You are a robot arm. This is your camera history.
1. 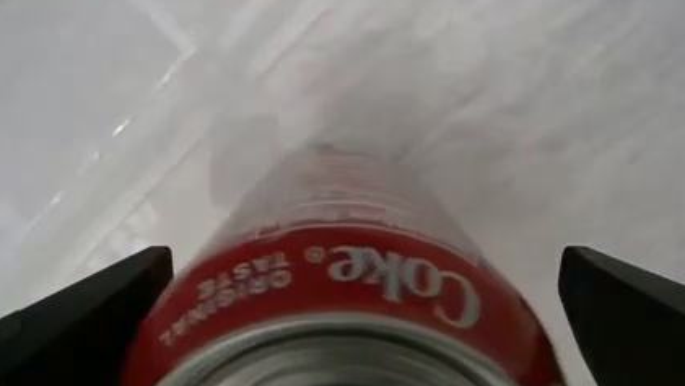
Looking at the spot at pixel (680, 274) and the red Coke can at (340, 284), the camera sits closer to the red Coke can at (340, 284).
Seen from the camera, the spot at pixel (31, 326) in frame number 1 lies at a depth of 6.8 centimetres.
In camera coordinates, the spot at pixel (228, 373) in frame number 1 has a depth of 6.2 centimetres.
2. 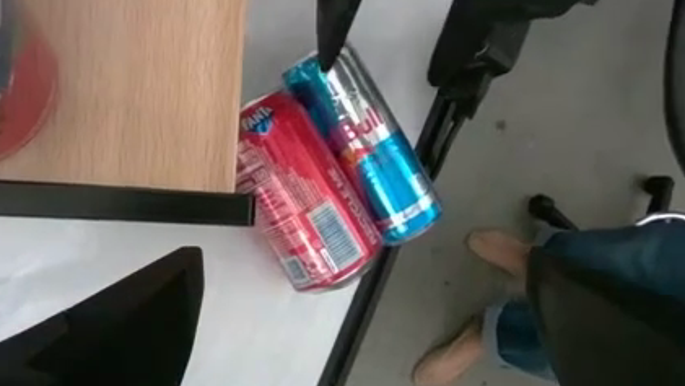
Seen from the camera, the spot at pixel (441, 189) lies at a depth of 134.1 centimetres.
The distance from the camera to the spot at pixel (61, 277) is 32.1 centimetres.
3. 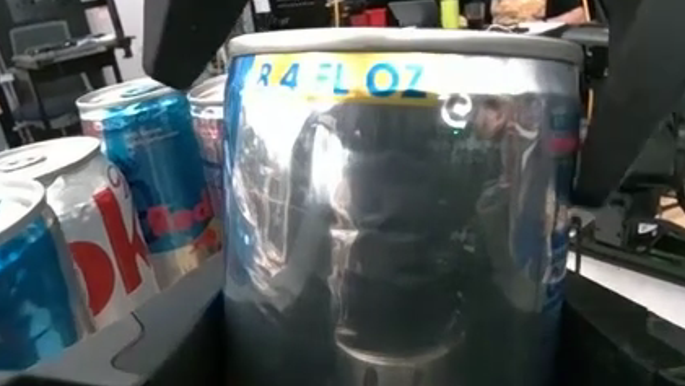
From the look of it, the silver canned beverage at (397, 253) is 6.9 centimetres from the camera.
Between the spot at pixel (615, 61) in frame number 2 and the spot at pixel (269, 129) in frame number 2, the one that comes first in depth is the spot at pixel (269, 129) in frame number 2.
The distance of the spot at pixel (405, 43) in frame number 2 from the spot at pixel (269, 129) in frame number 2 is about 15.5 centimetres.
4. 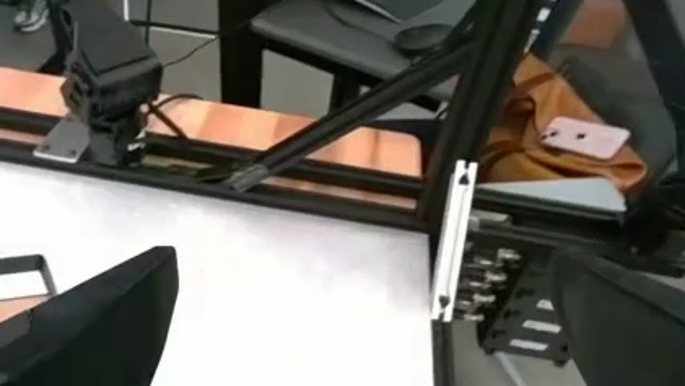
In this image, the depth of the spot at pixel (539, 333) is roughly 66.3 centimetres.
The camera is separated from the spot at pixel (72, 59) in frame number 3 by 303.3 centimetres.
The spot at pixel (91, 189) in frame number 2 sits 16.1 centimetres from the camera.
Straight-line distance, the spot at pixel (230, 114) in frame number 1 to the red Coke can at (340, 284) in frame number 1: 11.9 centimetres.
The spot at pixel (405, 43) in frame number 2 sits 40.0 centimetres from the camera.
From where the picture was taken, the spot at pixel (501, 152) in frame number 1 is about 17.4 centimetres away.
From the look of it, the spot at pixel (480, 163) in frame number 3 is 6.8 centimetres from the camera.
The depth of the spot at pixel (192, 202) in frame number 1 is 17.7 centimetres.
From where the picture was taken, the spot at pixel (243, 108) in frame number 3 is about 7.5 centimetres away.
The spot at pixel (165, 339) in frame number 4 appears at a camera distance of 9.9 centimetres.
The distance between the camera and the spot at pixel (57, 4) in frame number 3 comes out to 305.0 centimetres.
